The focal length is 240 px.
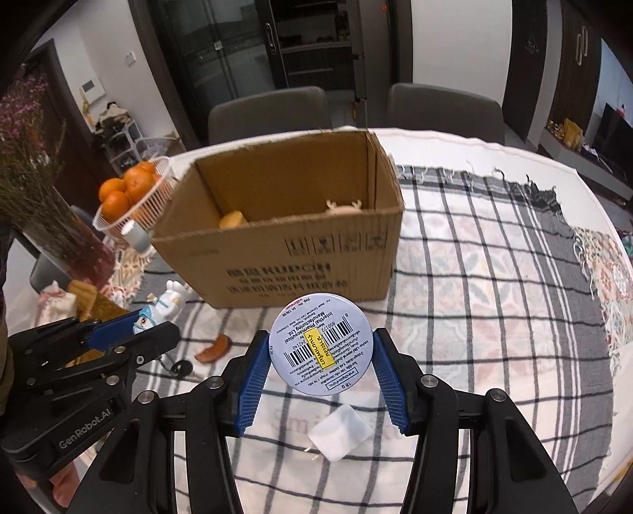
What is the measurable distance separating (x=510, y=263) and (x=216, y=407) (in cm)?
39.9

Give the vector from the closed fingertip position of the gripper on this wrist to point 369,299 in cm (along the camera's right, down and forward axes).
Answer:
(5.7, -0.4, 15.4)

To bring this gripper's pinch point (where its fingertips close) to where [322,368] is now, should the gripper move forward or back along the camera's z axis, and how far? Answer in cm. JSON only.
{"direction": "back", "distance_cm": 2.6}

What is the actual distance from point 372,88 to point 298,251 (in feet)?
5.189

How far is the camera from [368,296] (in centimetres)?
27.6

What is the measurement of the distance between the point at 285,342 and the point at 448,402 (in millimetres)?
73

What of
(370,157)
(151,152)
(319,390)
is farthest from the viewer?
(151,152)

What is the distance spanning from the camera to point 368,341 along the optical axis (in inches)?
4.14

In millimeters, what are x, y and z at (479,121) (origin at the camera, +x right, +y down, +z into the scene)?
(457, -434, 487)

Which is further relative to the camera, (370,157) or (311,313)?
(370,157)

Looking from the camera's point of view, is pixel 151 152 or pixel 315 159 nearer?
pixel 315 159

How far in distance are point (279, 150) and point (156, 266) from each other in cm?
30.8

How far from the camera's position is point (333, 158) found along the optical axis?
27.7 cm

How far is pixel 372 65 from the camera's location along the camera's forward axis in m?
1.064

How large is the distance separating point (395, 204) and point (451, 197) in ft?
0.867

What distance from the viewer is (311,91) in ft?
1.658

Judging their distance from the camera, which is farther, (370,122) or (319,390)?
(370,122)

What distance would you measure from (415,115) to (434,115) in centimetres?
5.6

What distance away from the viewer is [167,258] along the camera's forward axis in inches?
8.20

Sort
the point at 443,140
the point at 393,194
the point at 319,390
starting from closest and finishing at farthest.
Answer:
the point at 319,390, the point at 393,194, the point at 443,140

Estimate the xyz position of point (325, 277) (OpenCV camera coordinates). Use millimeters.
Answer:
(5, 5, 237)

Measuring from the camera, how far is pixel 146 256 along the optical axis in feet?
1.307

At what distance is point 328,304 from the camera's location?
11.0cm

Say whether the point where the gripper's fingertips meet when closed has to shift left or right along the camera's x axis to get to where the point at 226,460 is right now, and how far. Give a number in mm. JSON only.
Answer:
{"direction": "left", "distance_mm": 27}

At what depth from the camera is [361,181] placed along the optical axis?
12.01 inches

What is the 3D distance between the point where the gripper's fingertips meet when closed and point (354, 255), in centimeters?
9.6

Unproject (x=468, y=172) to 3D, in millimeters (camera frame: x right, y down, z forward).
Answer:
(309, -209, 409)
